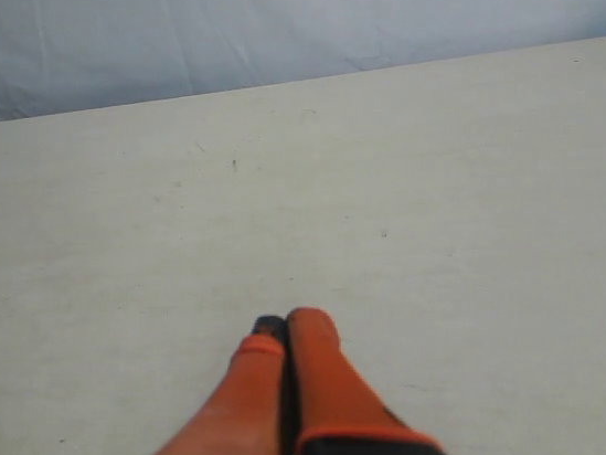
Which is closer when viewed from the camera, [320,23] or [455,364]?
[455,364]

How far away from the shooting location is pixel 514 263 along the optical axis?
0.37 m

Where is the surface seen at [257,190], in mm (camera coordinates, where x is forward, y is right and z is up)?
(476, -40, 33)

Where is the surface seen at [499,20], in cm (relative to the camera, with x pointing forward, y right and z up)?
(64.3, 23.0, 24.3)

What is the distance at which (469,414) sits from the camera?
0.960 ft

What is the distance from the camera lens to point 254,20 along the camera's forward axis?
24.52 inches

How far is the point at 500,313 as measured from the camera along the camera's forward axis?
34.1cm

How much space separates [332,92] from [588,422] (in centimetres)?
42.4

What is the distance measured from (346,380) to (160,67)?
637 millimetres

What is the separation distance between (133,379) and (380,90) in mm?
406

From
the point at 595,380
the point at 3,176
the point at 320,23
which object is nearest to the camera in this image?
the point at 595,380

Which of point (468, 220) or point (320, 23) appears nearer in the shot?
point (468, 220)

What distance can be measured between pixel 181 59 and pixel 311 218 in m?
0.33

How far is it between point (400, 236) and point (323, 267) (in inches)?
2.48

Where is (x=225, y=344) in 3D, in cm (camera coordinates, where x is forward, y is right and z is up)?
(34.7, -4.9, -7.4)

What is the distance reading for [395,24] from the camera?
639 millimetres

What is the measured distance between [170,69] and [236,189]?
0.26m

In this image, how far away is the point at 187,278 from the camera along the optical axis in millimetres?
398

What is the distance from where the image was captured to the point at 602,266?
0.36 metres

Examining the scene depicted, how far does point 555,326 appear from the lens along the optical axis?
32.9cm

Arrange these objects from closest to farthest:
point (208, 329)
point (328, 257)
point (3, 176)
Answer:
1. point (208, 329)
2. point (328, 257)
3. point (3, 176)

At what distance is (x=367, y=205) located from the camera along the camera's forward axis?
0.44 meters
